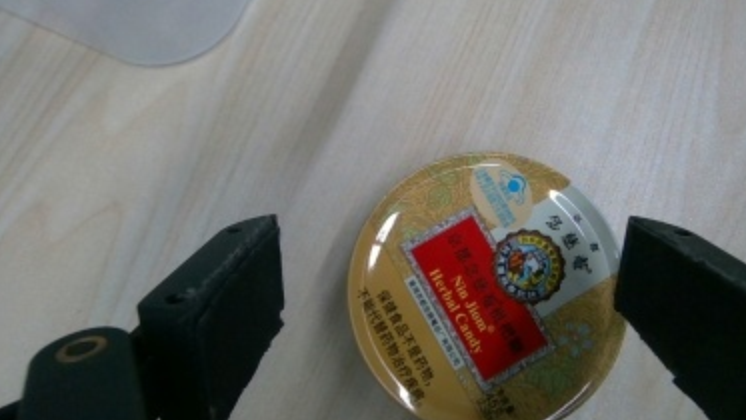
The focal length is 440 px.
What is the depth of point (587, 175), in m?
0.14
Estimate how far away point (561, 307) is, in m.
0.11
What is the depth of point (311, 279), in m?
0.13
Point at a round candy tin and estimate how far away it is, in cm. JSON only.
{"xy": [491, 327], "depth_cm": 10.7}
